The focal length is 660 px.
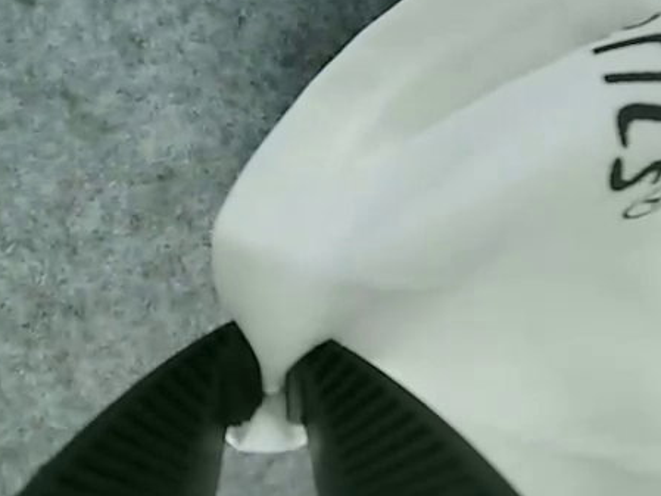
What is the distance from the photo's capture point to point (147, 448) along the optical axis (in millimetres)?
95

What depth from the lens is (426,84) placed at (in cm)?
12.7

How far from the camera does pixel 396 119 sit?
0.417ft

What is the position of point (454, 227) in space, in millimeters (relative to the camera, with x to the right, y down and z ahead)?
(24, -4, 128)

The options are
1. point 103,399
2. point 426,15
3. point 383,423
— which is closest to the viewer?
point 383,423

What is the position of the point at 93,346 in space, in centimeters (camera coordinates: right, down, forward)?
(-5.7, 2.4, 16.0)

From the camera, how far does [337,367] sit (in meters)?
0.12

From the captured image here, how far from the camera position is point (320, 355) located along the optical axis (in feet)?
0.40

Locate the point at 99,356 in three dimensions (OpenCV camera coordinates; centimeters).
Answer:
(-5.6, 2.6, 16.1)

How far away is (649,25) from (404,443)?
88 mm

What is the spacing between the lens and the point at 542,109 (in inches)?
4.87

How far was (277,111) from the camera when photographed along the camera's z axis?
146 mm

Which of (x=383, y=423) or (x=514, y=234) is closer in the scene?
(x=383, y=423)

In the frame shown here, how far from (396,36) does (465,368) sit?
70 mm

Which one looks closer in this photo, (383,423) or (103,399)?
(383,423)

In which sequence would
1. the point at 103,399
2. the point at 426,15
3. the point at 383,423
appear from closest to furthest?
the point at 383,423 < the point at 426,15 < the point at 103,399

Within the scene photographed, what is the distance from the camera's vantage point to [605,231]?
131mm

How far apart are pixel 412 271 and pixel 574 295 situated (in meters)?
0.03

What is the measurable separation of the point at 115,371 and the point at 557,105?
0.12m

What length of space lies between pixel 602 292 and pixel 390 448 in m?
0.07

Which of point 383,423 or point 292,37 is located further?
point 292,37

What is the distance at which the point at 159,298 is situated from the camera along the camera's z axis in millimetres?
157

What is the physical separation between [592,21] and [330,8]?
5.2 cm
